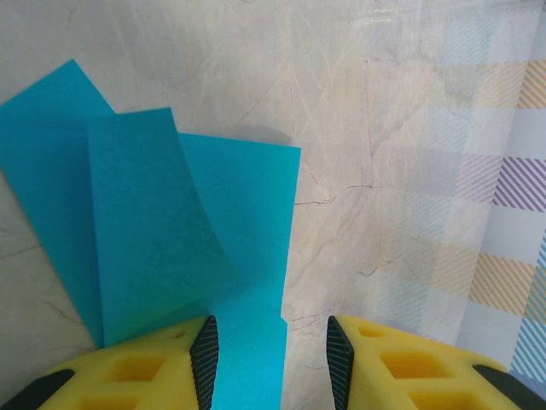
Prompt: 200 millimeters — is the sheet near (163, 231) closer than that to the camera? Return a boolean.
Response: True

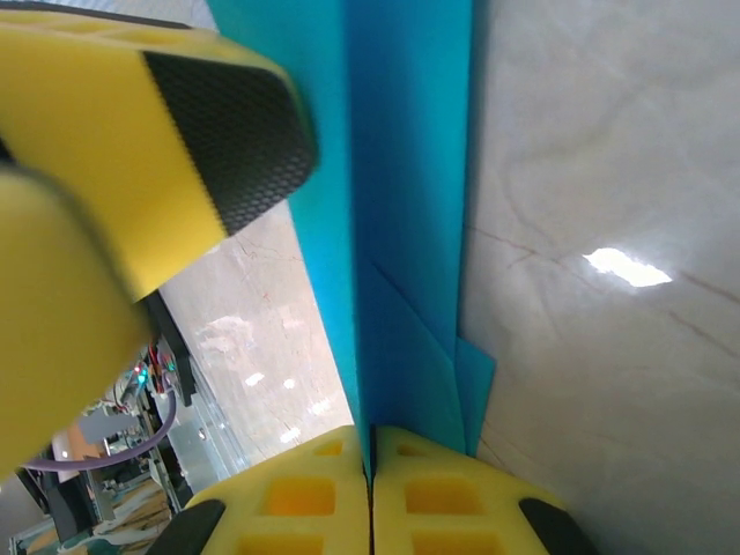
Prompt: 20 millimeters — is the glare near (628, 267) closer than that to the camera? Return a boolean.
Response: False

